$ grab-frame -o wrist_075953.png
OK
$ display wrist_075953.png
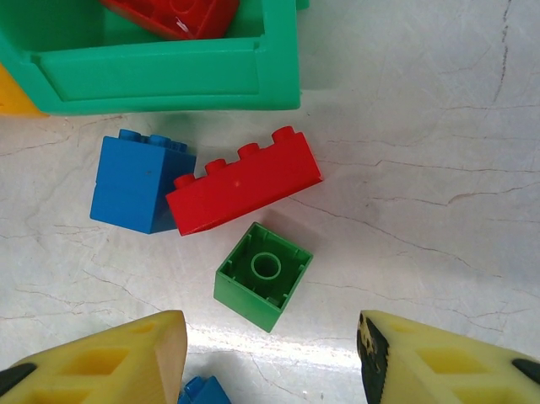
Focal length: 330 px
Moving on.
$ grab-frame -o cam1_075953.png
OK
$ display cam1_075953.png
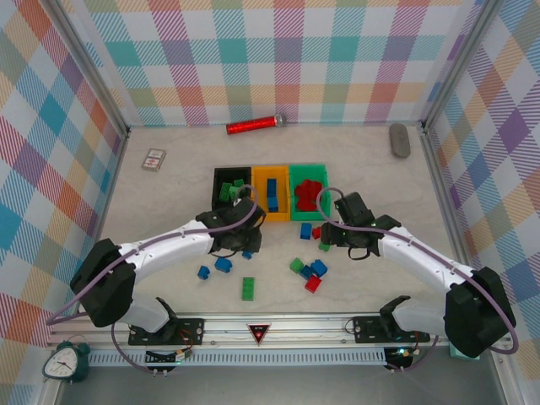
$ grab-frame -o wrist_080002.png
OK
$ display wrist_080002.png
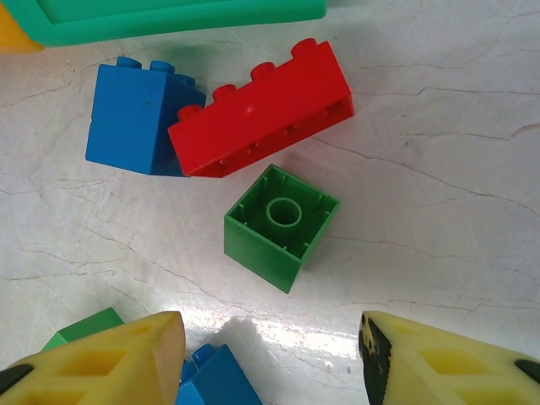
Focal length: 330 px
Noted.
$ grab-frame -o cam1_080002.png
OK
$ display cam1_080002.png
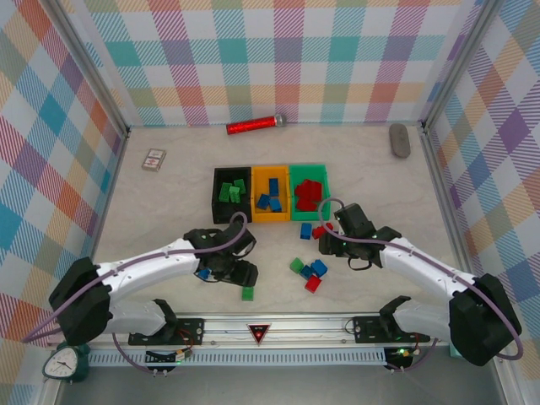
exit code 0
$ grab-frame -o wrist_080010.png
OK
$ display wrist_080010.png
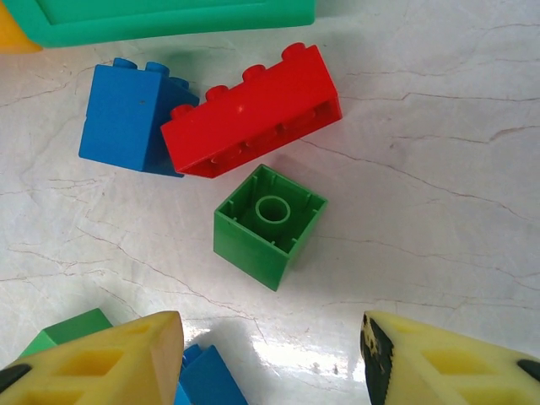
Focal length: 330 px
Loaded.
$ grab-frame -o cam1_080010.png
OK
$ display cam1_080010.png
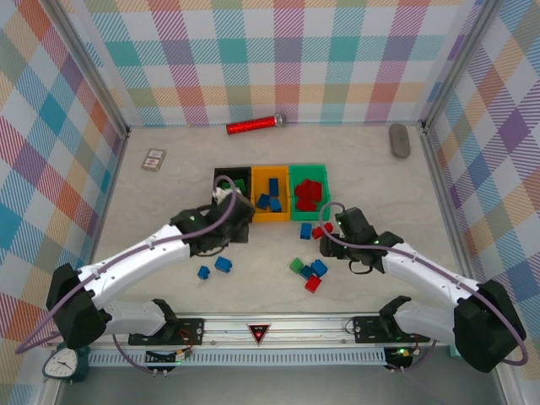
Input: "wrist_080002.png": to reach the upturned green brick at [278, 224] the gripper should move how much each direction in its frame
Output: right by 0.3 cm, then up by 1.4 cm, then forward by 3.5 cm
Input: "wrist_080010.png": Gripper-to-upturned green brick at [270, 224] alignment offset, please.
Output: left by 0.0 cm, then up by 1.3 cm
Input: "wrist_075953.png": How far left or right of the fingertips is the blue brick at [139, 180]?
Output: left by 5.6 cm
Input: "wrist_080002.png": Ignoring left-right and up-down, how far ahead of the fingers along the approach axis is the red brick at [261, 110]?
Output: about 4.4 cm
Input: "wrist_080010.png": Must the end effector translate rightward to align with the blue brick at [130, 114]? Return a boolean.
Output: false
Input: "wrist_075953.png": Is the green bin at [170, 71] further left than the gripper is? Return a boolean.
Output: true
